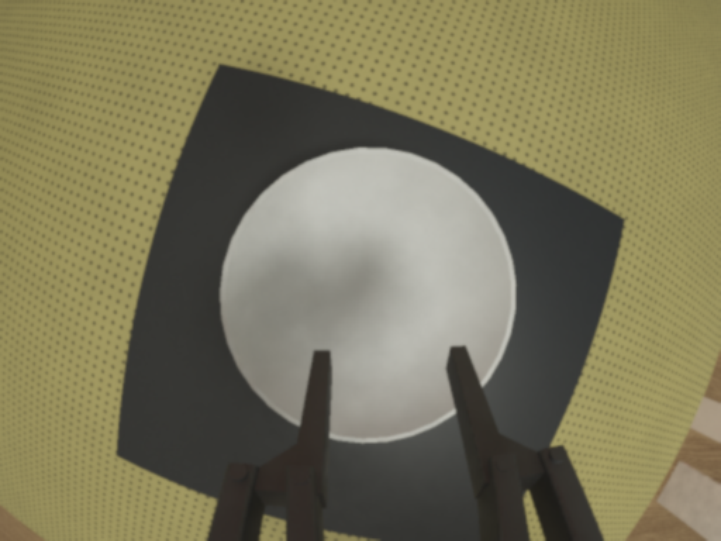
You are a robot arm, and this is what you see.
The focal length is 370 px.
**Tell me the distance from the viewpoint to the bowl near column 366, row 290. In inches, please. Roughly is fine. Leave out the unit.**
9

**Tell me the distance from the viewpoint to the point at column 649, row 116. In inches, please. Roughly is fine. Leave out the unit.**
10

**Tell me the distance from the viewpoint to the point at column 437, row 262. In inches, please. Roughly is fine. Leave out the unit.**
9

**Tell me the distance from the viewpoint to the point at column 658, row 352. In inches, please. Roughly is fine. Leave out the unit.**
10

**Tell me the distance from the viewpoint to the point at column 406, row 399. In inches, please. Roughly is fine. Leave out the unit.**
9

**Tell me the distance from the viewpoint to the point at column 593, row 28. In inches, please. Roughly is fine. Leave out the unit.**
10

